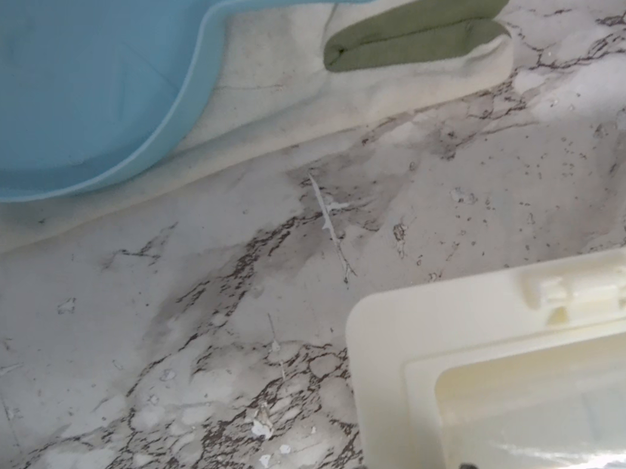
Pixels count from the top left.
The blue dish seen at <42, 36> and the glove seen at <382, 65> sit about 13.8 centimeters from each other.
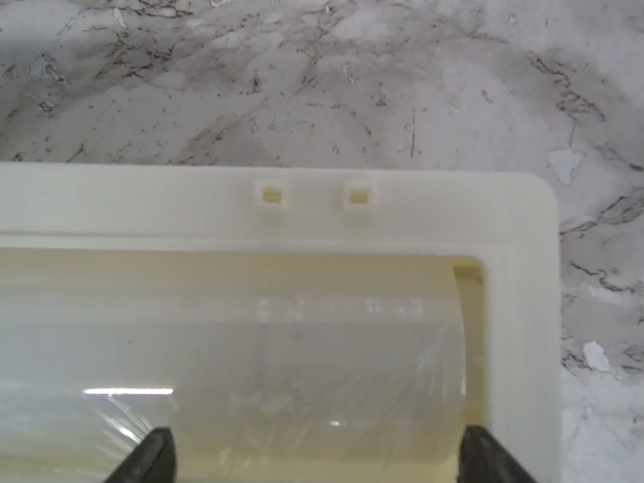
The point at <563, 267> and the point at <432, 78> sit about 9.6 centimeters from each other.
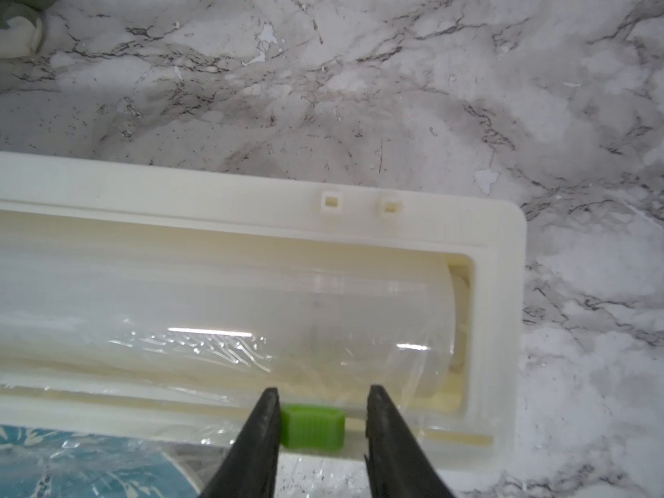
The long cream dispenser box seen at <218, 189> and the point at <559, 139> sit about 21.3 centimeters from each other.
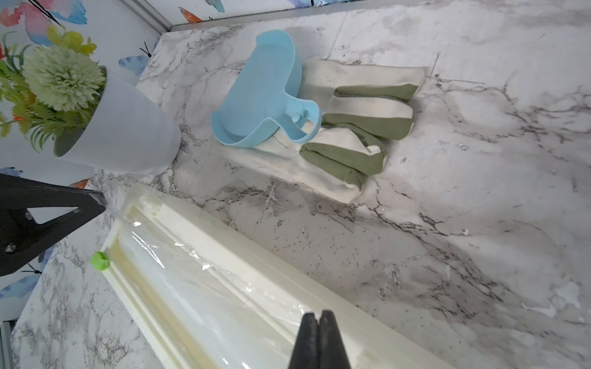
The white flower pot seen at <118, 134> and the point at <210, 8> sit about 32.4 centimeters from each other.
